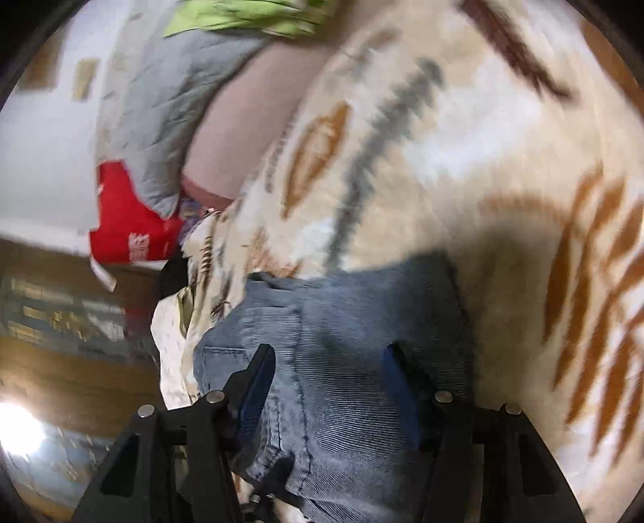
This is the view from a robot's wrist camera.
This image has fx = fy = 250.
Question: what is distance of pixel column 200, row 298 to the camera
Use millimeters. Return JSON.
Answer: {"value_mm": 543}

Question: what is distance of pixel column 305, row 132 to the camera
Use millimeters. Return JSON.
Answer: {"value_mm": 305}

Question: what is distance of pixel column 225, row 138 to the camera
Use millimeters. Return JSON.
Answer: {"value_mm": 433}

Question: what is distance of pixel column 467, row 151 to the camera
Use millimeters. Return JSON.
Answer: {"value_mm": 113}

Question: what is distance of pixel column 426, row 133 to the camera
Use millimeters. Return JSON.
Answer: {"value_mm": 138}

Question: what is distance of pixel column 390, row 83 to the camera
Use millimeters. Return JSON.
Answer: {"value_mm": 177}

